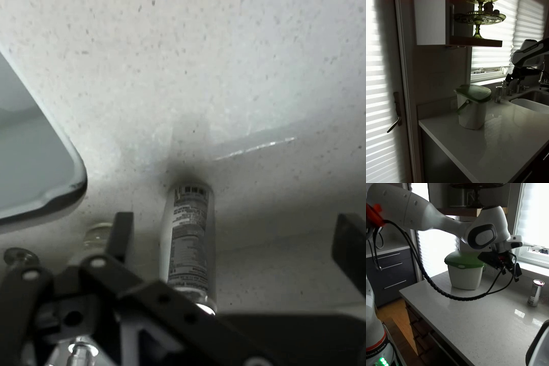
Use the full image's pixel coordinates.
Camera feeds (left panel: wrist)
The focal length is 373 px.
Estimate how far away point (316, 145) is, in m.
0.392
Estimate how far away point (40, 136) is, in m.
0.600
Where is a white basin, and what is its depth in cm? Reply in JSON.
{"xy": [0, 167], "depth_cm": 58.7}
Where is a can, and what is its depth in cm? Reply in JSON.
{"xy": [190, 238], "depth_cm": 37.3}
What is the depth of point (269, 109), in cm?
36.8
